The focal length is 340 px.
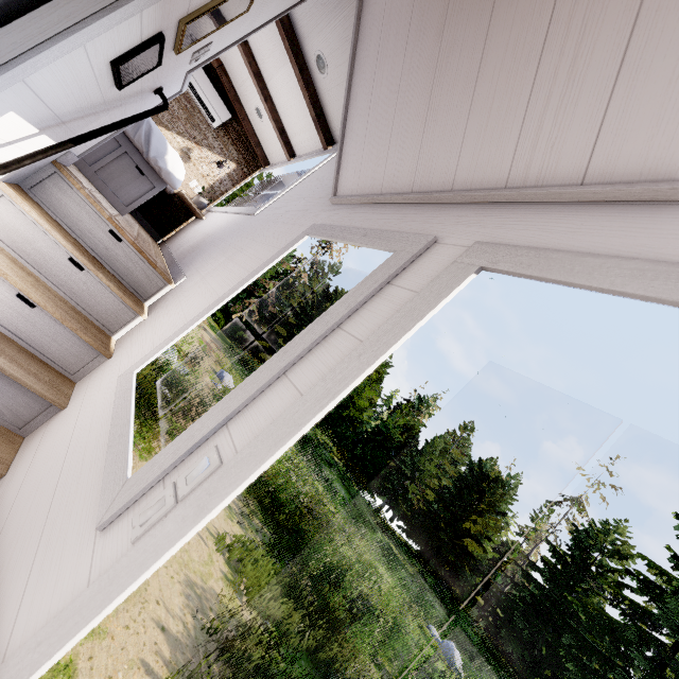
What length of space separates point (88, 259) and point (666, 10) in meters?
2.72

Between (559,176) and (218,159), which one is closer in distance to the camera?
(559,176)

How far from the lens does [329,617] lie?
22.1ft

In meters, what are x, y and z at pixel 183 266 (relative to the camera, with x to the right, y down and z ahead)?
(-1.41, -0.65, 3.05)

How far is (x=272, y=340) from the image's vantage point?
40750 mm

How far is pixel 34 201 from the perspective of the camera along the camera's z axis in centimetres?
209

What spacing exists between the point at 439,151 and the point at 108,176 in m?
3.18

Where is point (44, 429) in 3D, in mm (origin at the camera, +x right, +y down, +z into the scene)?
(-1526, 463, 1753)

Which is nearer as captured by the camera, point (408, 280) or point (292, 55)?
point (408, 280)

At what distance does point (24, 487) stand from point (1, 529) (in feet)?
0.62

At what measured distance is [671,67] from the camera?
0.76 meters

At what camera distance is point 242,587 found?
225 inches

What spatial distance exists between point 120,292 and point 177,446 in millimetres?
1686

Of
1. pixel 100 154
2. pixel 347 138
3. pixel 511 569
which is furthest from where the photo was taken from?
pixel 511 569

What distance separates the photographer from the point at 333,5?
2.64m

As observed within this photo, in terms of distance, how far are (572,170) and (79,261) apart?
99.7 inches

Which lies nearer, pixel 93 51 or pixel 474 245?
pixel 474 245

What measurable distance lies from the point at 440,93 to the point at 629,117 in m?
0.74

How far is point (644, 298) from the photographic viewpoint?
61 centimetres

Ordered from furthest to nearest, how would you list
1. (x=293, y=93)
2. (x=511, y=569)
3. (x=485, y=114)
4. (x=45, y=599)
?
(x=511, y=569) > (x=293, y=93) > (x=485, y=114) > (x=45, y=599)

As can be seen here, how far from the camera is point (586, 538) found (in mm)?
40438

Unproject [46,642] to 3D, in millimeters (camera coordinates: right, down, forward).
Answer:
(-617, 637, 714)

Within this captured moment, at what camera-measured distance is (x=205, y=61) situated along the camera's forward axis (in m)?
2.17
